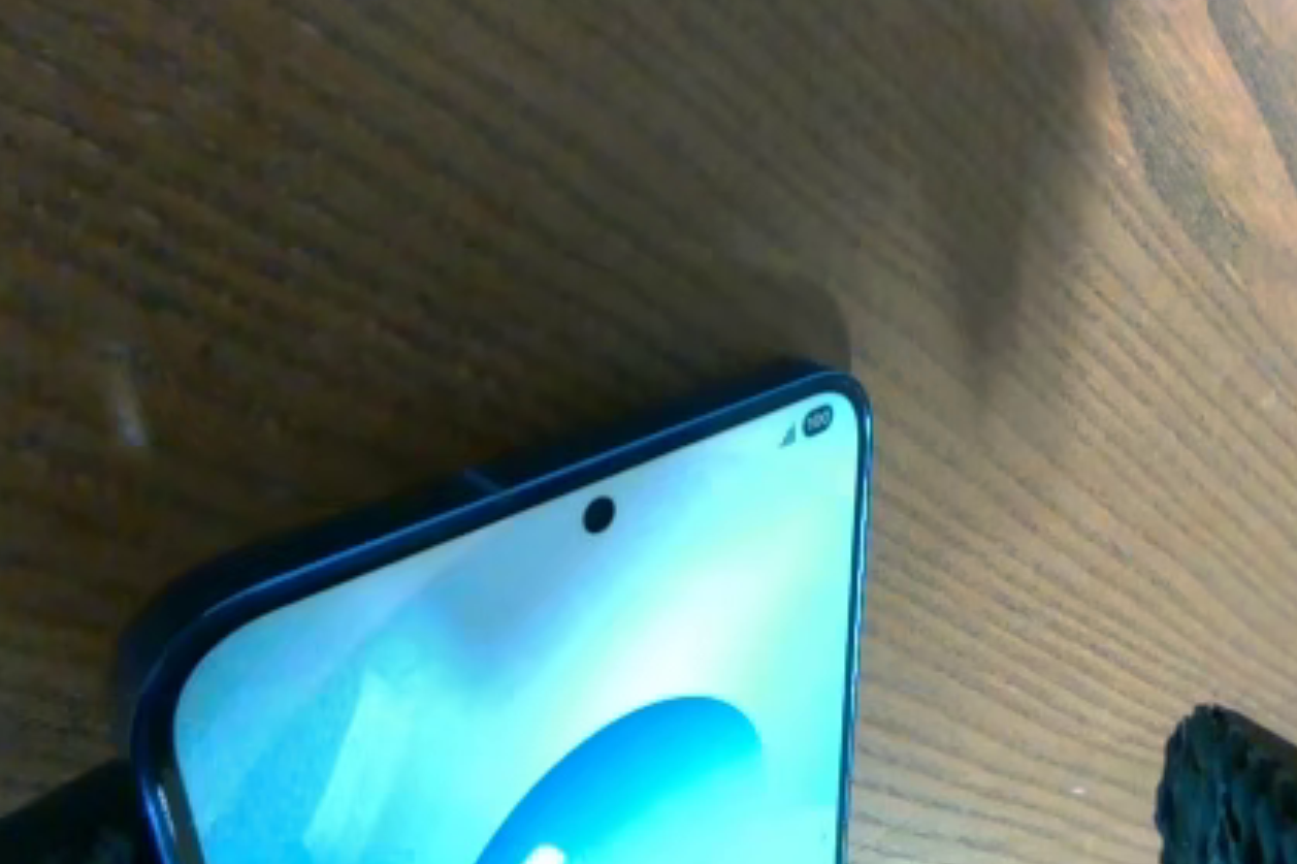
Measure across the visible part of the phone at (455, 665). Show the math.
Physical size ≈ 7.7 cm
Endpoints: (119, 665), (855, 665)
Size in pixels = 855 − 119 = 736 px
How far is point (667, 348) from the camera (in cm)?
10.5
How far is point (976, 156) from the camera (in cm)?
11.7
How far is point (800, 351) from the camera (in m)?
0.114
